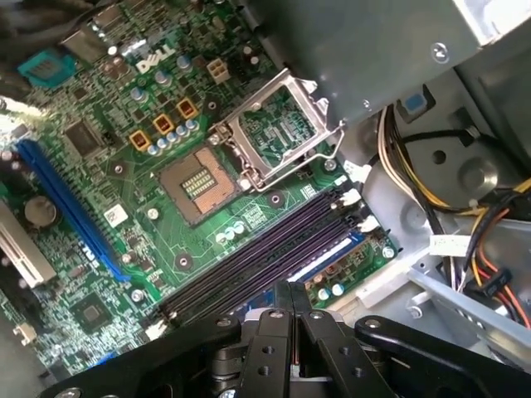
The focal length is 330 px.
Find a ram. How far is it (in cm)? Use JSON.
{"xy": [328, 256], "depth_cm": 19.6}
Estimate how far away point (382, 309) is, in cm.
24.2
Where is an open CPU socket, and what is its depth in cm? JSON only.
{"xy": [200, 178], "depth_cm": 21.8}
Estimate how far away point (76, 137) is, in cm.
21.3
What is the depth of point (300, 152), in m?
0.20
